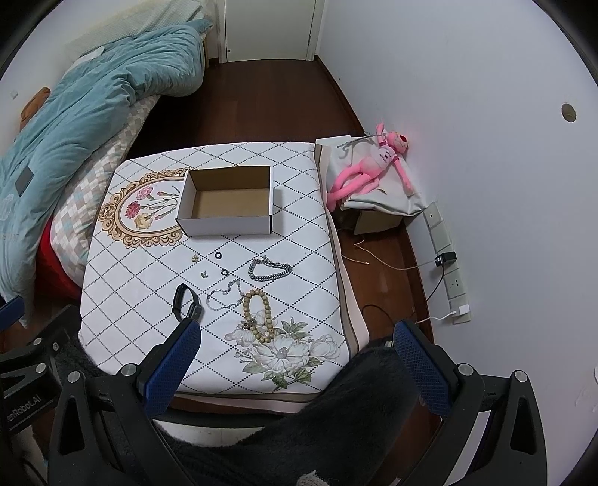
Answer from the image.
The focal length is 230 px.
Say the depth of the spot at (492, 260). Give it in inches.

18.9 in

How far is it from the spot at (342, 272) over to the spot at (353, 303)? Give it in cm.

7.0 cm

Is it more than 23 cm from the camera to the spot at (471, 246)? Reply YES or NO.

YES

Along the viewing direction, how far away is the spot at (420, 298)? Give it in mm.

846 mm

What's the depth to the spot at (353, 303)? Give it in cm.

45.8 cm

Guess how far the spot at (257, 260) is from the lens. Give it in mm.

430 mm

